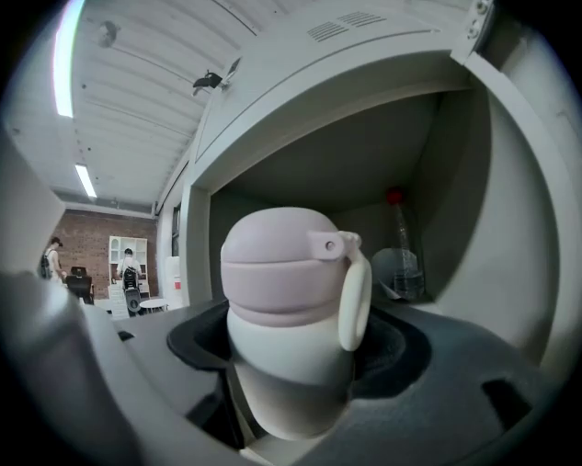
[INFO] the surface at (301, 113) z distance from camera (cm): 7.1
[INFO] the red cap seen at (394, 196) distance from viewpoint (cm): 25.6
[INFO] distance from the red cap seen at (394, 196) to the surface at (371, 256) (cm): 16.4
[INFO] camera-to-surface at (175, 244) distance (cm): 259.3
[INFO] the cup seen at (291, 321) or the surface at (363, 202) farther away: surface at (363, 202)
